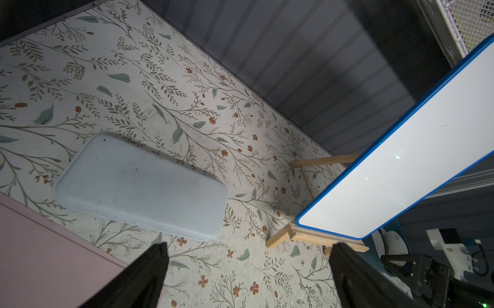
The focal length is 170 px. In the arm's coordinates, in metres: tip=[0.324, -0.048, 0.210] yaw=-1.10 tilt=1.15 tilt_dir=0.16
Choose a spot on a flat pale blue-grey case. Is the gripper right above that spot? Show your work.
Flat pale blue-grey case: at (141, 187)
Where the gripper would land: (165, 266)
Offset right in the image ≈ -0.056 m
Offset up in the image ≈ 0.081 m
Image right, in the arm's axes = (cos(yaw), sin(yaw)) = (cos(-1.10), sin(-1.10)) = (0.454, -0.891)
Image up, in the arm's axes = (-sin(yaw), cos(yaw)) = (0.891, 0.454)
Move = offset right · image right + offset up · image up = -0.056 · (0.454, -0.891) + 0.081 · (0.891, 0.454) = (0.047, 0.087) m
New position = tip + move = (0.324, -0.048) + (0.047, 0.087) = (0.371, 0.039) m
Distance to move = √(0.047² + 0.087²) = 0.099 m
Lined up (within 0.02 m)? 0.099 ≥ 0.02, so no
